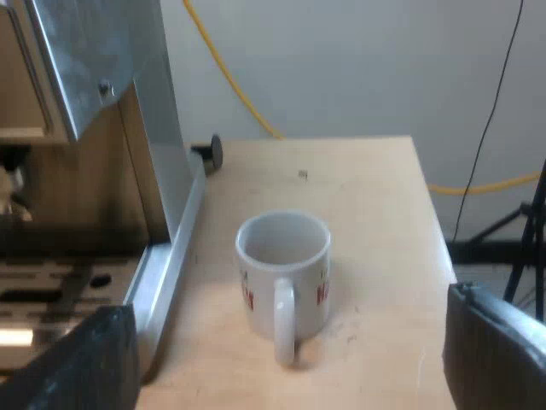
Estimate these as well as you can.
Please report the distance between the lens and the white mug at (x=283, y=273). 0.414 metres
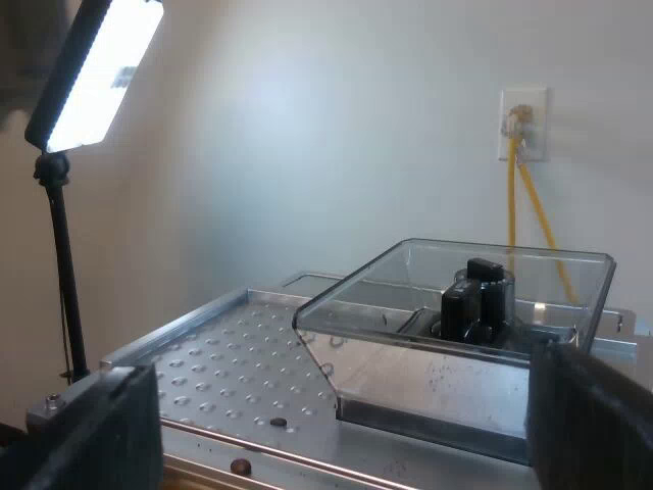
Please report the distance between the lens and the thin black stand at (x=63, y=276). 1.224 metres
